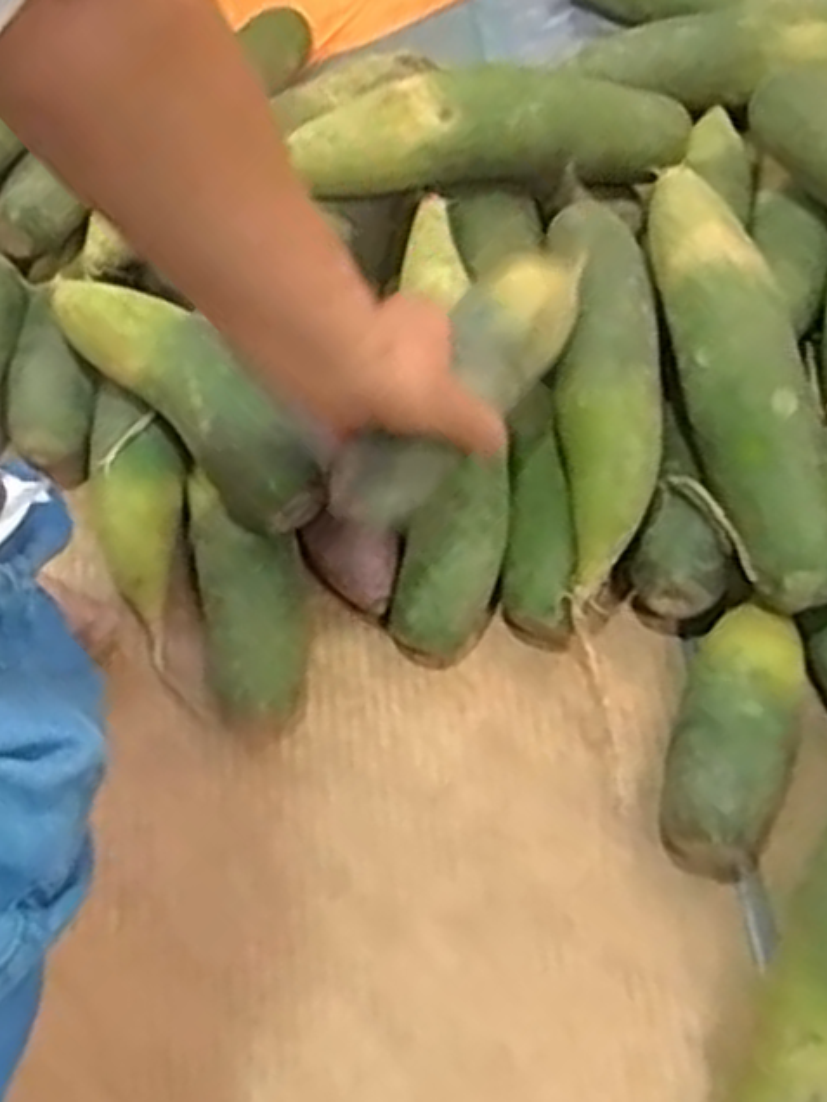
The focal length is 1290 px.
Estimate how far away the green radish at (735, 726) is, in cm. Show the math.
Opposite edges: (764, 609), (700, 874)
Real size: about 13.4 cm
Size in pixels = sqrt((764 - 700)^2 + (874 - 609)^2) = 273 px
Distance = focal length * real size / size in pixels = 1290 * 13.4 / 273 = 63.3 cm
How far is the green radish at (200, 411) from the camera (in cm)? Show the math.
Opposite edges: (62, 280), (296, 529)
Real size: about 18.3 cm
Size in pixels = sqrt((296 - 62)^2 + (529 - 280)^2) = 342 px
Distance = focal length * real size / size in pixels = 1290 * 18.3 / 342 = 69.0 cm
